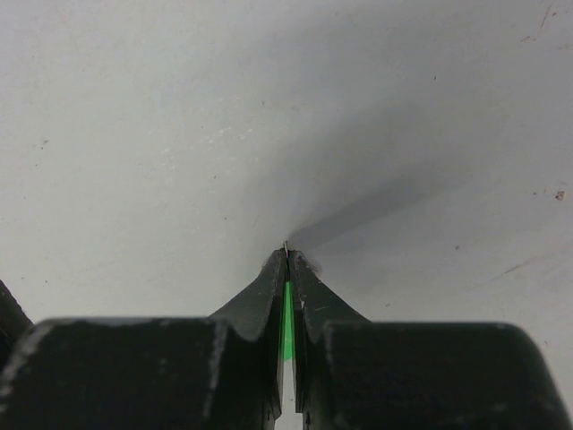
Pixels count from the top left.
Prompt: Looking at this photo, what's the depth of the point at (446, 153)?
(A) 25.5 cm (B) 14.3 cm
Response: B

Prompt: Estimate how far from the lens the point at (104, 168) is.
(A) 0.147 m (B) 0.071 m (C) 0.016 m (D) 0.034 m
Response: A

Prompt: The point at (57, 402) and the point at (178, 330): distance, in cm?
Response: 1.1 cm.

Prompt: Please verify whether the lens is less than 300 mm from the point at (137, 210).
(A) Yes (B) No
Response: A

